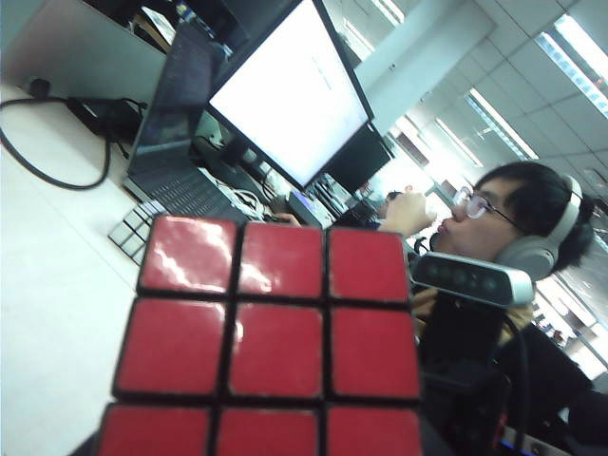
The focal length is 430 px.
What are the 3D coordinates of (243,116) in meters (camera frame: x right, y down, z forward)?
(-0.175, -0.288, 1.101)

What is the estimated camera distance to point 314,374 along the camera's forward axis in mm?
81

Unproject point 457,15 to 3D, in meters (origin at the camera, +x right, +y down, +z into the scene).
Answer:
(1.213, -1.783, 3.618)

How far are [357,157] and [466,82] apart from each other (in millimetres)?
2779

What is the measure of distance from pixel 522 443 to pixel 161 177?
69.2 centimetres

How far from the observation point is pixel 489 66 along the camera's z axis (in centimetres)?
412.7

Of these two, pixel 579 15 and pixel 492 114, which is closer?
pixel 579 15

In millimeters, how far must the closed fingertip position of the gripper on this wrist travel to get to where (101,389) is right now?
325

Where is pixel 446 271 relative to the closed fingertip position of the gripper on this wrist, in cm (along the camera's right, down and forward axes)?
(10.1, -0.9, 19.9)

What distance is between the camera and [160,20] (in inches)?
42.00

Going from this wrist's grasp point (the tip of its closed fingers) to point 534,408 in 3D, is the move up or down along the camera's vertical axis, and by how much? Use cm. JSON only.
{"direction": "down", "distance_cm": 8.9}

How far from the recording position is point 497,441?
0.772ft

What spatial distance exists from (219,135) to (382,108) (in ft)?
8.180

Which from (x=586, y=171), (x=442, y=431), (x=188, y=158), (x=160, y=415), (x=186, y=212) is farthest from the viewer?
(x=586, y=171)

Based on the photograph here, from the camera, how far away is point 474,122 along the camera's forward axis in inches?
206.32

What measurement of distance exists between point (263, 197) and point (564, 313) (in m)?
5.405

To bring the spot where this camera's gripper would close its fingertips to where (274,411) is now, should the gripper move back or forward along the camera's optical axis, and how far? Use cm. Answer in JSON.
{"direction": "back", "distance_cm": 1.8}

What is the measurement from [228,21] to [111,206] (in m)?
0.764

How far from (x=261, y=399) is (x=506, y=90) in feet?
15.663

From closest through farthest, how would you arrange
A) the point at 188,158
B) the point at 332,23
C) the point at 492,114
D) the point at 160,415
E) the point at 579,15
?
the point at 160,415 → the point at 188,158 → the point at 332,23 → the point at 579,15 → the point at 492,114

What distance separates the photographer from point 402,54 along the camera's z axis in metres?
3.656

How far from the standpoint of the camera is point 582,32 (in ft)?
9.586

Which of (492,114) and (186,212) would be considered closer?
(186,212)

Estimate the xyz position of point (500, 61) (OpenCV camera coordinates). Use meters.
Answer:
(1.710, -1.528, 3.943)

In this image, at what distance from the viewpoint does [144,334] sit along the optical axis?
7.9 cm

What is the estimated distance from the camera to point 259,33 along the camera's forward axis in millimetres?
977

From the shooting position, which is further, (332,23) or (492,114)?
(492,114)
